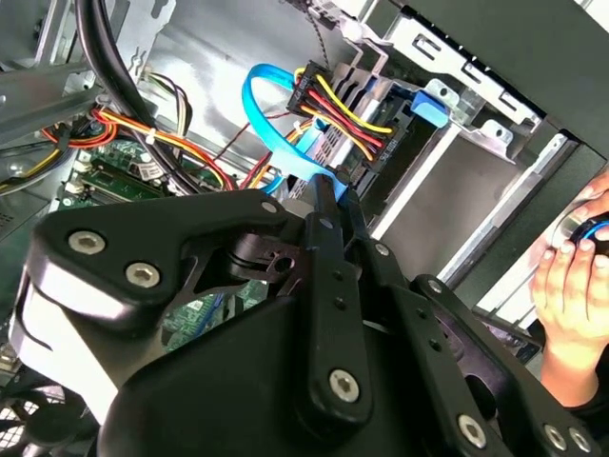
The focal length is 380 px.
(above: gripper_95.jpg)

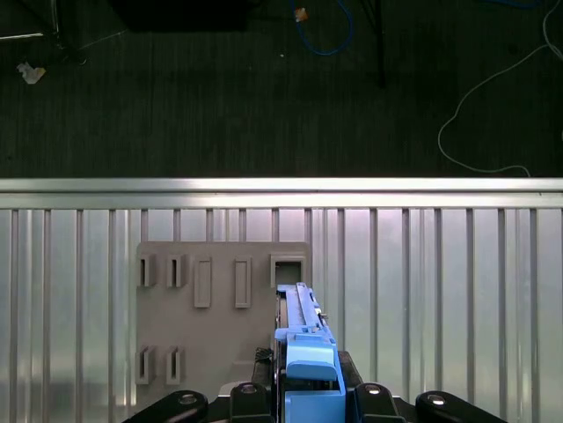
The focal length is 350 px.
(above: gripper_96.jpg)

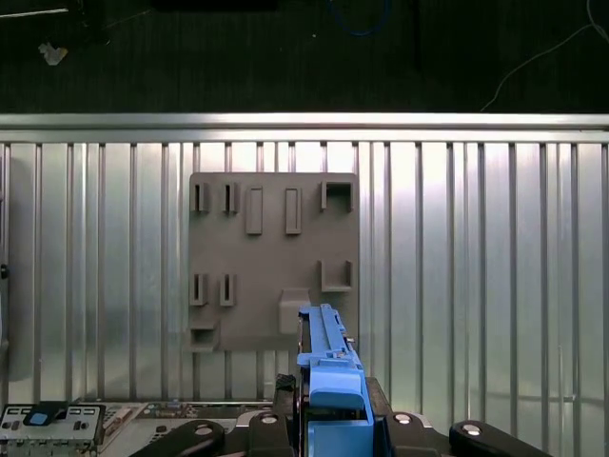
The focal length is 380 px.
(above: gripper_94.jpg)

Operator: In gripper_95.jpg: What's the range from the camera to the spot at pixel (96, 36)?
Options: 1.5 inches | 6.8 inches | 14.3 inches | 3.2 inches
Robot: 6.8 inches
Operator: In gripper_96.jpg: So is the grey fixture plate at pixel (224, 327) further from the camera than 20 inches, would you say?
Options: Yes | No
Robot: No
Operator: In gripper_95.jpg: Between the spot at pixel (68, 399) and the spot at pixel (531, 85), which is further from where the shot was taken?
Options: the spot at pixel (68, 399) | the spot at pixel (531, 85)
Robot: the spot at pixel (68, 399)
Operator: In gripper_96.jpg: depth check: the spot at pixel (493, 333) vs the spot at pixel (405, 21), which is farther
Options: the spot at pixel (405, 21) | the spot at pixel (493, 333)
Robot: the spot at pixel (405, 21)
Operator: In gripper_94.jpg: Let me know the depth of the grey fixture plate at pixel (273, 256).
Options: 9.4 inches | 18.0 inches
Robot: 18.0 inches
